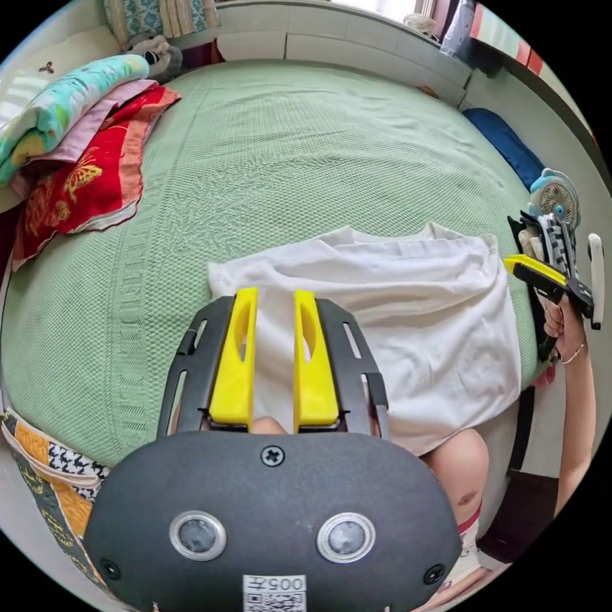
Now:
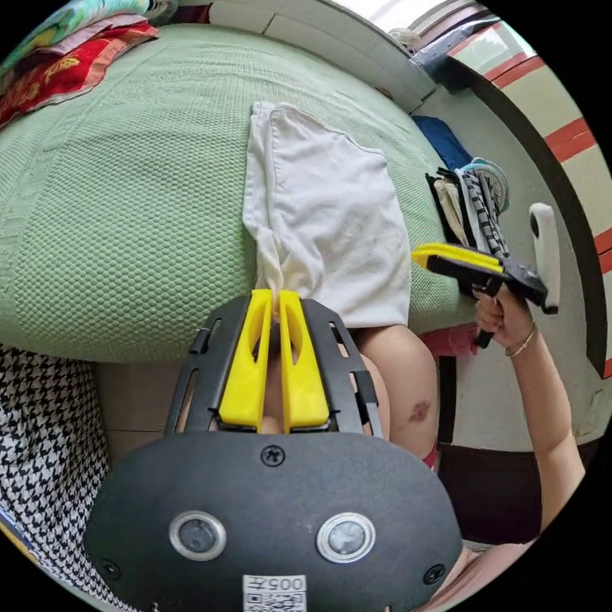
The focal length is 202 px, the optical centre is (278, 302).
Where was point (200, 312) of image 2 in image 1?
hidden
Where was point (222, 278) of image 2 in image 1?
hidden
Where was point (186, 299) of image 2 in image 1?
hidden
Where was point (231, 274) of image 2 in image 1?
hidden
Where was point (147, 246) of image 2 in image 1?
hidden
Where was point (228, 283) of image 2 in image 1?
hidden
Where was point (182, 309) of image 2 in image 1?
hidden
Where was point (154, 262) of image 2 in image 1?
hidden
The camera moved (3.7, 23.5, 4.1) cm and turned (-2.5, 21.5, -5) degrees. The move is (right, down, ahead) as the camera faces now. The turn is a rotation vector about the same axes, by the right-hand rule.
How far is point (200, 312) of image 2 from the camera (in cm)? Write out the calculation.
In image 1: hidden, so can't triangulate
Depth by eye ≈ 20.9 cm
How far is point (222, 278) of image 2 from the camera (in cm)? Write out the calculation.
In image 1: hidden, so can't triangulate
Depth by eye ≈ 22.0 cm
